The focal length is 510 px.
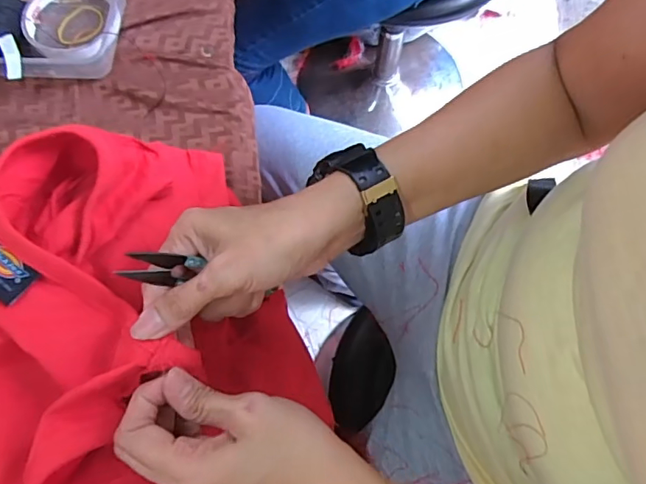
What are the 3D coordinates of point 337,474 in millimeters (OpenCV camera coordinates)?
(8, 123, 266)

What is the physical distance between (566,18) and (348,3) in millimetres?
836

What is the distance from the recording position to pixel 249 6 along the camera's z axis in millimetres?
651

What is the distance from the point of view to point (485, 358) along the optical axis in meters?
0.391

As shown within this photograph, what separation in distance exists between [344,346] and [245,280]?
325mm

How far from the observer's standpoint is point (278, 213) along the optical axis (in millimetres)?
292

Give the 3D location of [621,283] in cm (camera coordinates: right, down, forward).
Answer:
(14.9, 2.1, 25.6)

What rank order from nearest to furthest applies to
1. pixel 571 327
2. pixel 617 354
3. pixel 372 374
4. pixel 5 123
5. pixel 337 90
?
pixel 617 354 → pixel 571 327 → pixel 5 123 → pixel 372 374 → pixel 337 90

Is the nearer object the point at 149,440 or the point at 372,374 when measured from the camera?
the point at 149,440

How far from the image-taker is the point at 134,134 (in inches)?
17.87

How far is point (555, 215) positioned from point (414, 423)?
0.755 ft

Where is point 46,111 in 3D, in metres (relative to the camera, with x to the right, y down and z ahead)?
(-0.246, -0.116, 0.451)

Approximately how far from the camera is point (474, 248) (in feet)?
1.520

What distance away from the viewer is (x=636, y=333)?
0.246 meters

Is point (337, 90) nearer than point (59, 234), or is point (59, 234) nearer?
point (59, 234)

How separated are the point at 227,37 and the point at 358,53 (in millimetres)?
727

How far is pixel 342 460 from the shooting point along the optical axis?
27.1 centimetres

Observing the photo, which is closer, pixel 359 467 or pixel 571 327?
pixel 359 467

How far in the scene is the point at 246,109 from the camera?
46.3 cm

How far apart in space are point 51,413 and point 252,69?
58.2 centimetres

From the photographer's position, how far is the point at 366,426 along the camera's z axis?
0.522 metres

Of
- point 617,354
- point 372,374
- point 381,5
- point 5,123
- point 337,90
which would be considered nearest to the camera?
point 617,354

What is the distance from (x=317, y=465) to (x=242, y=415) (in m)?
0.047
